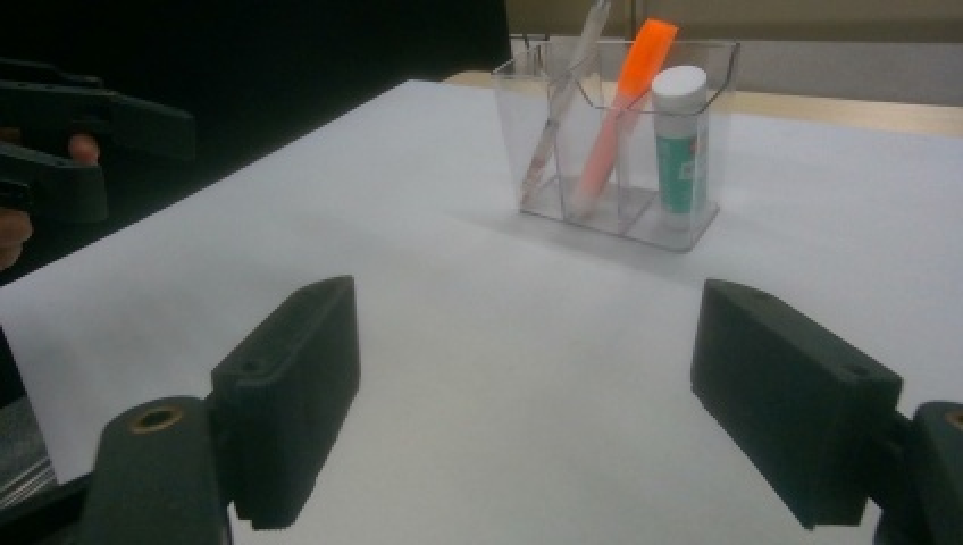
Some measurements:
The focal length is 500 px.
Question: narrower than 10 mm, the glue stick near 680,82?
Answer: Nope

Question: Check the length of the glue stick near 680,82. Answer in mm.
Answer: 86

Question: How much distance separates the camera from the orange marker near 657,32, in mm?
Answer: 269

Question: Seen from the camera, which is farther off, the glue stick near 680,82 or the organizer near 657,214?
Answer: organizer

